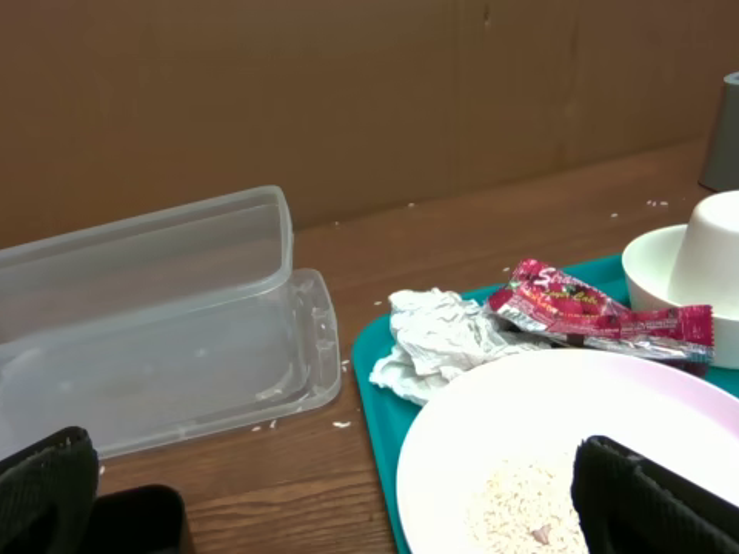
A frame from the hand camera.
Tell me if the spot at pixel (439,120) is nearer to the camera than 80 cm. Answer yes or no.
Yes.

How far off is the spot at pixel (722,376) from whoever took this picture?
31.4 cm.

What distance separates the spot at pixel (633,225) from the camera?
49.2 cm.

